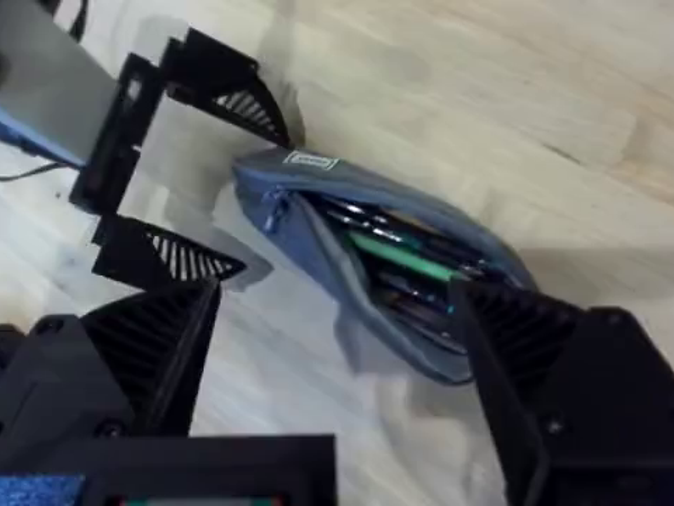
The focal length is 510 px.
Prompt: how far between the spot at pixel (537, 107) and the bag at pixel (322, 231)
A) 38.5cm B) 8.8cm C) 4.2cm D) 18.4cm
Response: D

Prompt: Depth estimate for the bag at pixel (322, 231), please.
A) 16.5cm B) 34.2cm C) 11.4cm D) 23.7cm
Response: B

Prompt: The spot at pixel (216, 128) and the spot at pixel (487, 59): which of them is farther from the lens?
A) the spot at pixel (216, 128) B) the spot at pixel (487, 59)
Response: A

